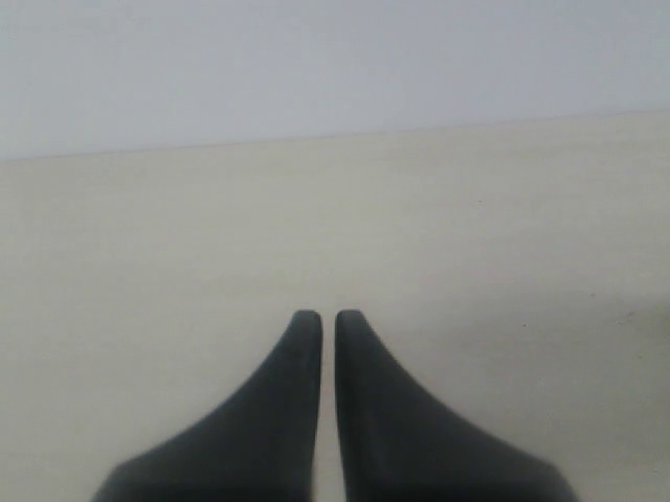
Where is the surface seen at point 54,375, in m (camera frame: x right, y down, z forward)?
(-0.194, 0.104, 0.363)

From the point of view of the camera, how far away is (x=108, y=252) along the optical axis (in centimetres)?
48.5

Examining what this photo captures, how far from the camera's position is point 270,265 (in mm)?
449

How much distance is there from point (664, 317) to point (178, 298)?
0.363 metres

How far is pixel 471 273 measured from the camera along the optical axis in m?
0.419

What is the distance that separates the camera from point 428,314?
384 millimetres

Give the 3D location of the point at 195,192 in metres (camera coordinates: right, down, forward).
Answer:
(-0.152, -0.039, 0.570)

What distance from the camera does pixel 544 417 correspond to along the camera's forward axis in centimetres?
30.6

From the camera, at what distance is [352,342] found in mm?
98

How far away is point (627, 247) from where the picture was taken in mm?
434

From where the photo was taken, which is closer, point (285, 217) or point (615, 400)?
point (615, 400)

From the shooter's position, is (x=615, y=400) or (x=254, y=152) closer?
(x=615, y=400)

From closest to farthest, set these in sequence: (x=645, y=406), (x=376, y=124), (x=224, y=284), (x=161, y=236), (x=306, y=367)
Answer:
(x=306, y=367), (x=645, y=406), (x=224, y=284), (x=161, y=236), (x=376, y=124)

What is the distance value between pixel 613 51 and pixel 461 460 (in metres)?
0.670

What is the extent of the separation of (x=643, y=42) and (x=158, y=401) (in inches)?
24.68

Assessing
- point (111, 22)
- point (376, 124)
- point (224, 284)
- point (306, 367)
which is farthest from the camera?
point (376, 124)

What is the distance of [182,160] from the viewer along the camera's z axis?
64.2 centimetres

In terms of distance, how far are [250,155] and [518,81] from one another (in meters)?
0.339

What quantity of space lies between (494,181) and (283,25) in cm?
29.1

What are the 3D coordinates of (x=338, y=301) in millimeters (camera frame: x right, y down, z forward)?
(4, 58, 403)

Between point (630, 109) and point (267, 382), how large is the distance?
70.8 cm

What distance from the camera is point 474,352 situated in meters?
0.351
